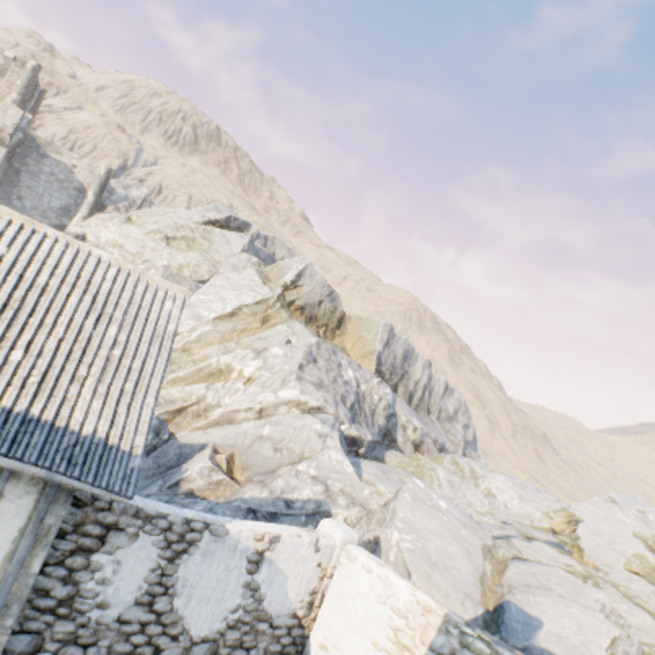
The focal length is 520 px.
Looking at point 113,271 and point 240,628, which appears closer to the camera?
point 113,271

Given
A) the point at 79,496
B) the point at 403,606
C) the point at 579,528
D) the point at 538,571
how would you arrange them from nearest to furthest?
the point at 79,496 < the point at 403,606 < the point at 538,571 < the point at 579,528

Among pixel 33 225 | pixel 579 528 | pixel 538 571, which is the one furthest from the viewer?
pixel 579 528

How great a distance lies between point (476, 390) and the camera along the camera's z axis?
77739 millimetres

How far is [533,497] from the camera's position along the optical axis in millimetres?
22575

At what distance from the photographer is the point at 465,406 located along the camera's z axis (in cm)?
4066

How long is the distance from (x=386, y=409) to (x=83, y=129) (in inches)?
2744

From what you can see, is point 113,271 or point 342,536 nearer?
point 113,271

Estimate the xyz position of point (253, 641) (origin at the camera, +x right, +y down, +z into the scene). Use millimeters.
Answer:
(-1458, 5923, 10245)

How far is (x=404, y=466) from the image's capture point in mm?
25873

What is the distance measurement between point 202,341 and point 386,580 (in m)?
20.5

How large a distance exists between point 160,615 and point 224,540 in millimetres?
1516

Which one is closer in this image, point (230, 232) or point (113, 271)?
point (113, 271)

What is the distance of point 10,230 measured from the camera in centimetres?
803

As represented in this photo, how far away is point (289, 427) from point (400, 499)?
5.36m

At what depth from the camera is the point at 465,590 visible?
1241 cm

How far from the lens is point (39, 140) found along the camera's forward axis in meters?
37.0

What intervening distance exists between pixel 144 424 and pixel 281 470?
978 centimetres

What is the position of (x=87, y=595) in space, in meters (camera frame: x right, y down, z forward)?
(-3.67, 4.05, 7.88)

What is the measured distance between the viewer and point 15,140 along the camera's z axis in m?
33.8

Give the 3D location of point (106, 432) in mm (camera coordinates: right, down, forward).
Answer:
(-3182, 1498, 7312)

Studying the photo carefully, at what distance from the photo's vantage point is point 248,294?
31175mm

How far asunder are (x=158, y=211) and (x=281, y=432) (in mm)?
28756
